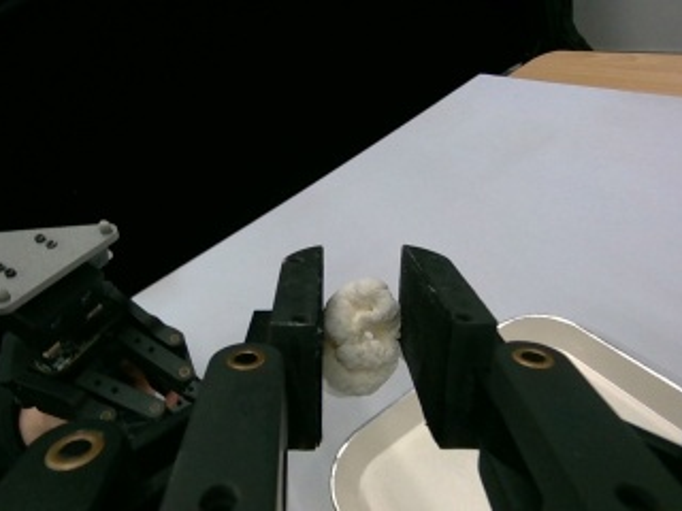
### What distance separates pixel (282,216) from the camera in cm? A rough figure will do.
The depth at pixel (282,216) is 52 centimetres.

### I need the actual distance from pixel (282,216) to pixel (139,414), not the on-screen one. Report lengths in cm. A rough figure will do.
The direct distance between pixel (282,216) and pixel (139,414) works out to 33 centimetres.

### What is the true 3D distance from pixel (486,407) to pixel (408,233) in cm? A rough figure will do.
The estimated distance from pixel (408,233) to pixel (486,407) is 32 centimetres.

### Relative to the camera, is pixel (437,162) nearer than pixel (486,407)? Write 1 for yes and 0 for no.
0

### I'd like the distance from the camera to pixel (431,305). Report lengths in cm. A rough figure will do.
Along the camera's viewing axis, pixel (431,305) is 8 centimetres out.

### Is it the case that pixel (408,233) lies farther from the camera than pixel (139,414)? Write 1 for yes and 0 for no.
1

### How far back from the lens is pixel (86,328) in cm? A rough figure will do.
Looking through the camera, pixel (86,328) is about 21 centimetres away.

